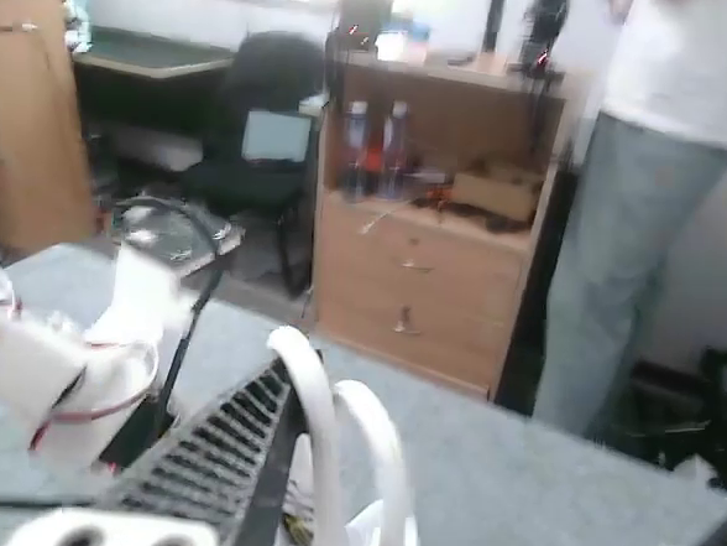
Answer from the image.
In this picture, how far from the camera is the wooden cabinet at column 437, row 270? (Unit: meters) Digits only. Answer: 1.400
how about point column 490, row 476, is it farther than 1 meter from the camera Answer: No.
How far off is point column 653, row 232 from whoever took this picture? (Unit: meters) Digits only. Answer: 0.930
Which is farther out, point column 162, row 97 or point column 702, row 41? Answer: point column 162, row 97
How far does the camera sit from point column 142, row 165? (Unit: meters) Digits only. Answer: 2.513
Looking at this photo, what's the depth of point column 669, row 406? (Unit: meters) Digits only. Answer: 1.553
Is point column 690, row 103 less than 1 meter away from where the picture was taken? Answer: Yes.
